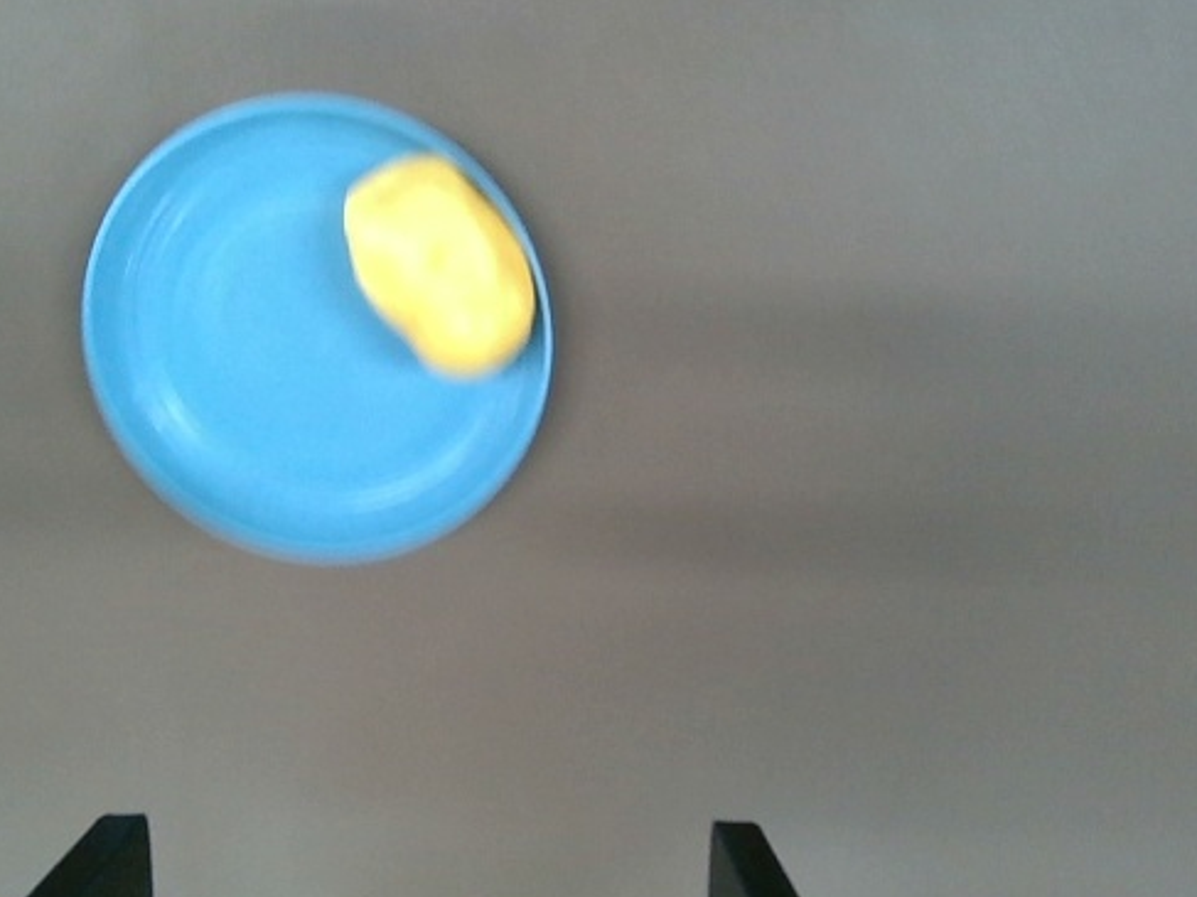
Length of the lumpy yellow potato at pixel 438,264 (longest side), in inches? 3.5 in.
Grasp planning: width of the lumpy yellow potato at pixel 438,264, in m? 0.061 m.
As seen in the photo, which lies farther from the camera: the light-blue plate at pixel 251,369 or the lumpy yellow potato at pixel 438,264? The light-blue plate.
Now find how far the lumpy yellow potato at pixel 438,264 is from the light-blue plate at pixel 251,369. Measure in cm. 11.4 cm.
